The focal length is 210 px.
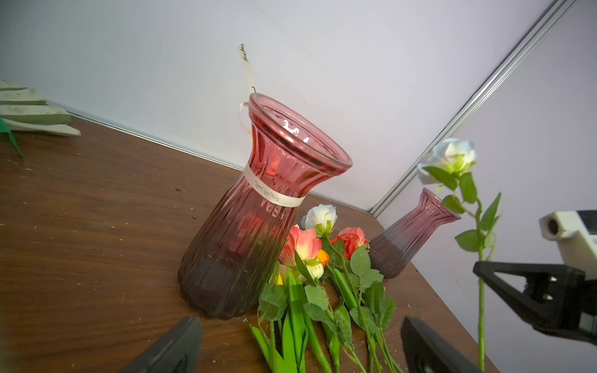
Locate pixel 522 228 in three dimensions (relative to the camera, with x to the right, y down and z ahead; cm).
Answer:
(60.9, 6.7, 56.8)

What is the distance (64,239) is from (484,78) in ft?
3.425

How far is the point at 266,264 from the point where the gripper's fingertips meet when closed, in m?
0.129

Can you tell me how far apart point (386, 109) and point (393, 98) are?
2.9 centimetres

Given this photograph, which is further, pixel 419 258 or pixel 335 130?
pixel 419 258

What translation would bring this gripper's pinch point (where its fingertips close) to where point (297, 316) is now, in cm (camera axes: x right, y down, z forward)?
(-0.2, 8.8, 17.6)

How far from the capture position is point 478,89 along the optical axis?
69.3cm

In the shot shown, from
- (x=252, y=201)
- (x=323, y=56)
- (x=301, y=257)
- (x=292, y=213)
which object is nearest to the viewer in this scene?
(x=252, y=201)

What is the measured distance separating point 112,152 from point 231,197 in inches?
11.65

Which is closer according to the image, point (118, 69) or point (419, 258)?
point (118, 69)

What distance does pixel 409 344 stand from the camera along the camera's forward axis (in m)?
0.082

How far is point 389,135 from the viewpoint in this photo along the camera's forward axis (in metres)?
0.680

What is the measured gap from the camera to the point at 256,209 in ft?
0.602

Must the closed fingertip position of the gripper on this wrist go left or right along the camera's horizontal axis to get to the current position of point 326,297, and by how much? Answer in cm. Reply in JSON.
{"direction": "right", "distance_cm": 3.9}

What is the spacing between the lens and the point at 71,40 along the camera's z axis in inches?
12.95

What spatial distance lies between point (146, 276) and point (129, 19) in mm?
380

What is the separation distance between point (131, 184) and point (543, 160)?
95.2 cm

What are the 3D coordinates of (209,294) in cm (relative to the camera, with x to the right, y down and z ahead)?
(-9.1, 8.8, 21.3)

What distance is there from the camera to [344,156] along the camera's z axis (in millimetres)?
189

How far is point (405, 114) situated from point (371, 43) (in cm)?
25.3

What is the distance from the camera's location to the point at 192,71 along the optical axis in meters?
0.404

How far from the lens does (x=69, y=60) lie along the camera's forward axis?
34.1 cm

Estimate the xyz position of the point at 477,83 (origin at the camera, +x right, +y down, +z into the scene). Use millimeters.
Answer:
(576, -358, 676)

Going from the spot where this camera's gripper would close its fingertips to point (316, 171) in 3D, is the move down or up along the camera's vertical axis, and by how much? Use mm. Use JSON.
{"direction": "up", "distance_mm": 72}

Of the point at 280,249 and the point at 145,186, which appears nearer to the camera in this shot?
the point at 280,249

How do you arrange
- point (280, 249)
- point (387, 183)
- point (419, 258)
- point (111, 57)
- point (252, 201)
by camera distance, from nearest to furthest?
point (252, 201) < point (280, 249) < point (111, 57) < point (419, 258) < point (387, 183)

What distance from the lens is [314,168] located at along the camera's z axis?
157 millimetres
